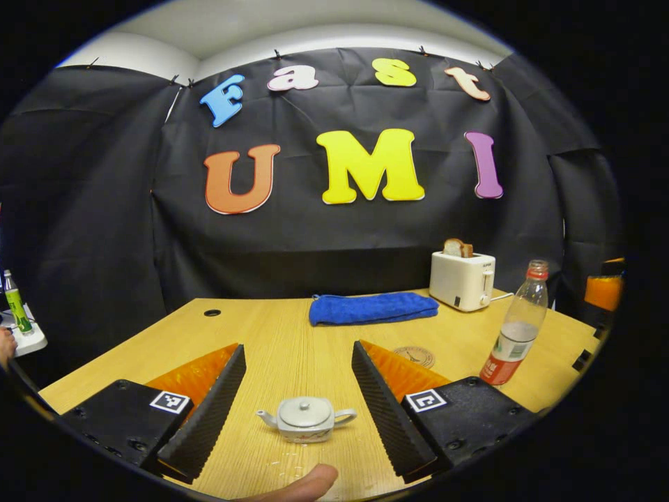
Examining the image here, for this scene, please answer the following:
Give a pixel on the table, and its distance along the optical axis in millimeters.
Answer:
(277, 334), 449 millimeters

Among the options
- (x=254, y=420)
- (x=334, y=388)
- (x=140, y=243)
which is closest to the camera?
(x=254, y=420)

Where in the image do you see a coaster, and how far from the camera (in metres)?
(414, 356), 0.335 metres

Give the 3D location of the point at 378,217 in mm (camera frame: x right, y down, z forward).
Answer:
(139, -116, 678)

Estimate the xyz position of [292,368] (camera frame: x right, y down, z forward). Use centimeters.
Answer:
(-6.4, 22.4, 32.1)

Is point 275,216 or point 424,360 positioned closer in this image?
point 424,360

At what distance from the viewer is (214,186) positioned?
690 millimetres

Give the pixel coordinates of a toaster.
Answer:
(461, 280)

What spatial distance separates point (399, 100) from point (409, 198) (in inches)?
18.77

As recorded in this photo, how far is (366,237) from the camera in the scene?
0.676 metres

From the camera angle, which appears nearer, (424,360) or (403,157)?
(424,360)

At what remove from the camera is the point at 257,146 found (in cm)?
70.0

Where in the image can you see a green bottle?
(15, 302)

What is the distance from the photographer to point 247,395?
23.5cm

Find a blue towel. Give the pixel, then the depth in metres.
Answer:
[373,308], 0.538 metres

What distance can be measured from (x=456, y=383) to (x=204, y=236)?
795 millimetres

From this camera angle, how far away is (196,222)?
67.8 cm

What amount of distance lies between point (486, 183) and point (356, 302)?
2.170 ft

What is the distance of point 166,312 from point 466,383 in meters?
0.984

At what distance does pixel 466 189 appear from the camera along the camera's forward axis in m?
0.667

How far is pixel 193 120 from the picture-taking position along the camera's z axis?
2.277 feet

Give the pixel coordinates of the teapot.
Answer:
(306, 419)

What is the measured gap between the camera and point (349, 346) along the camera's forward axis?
403 mm
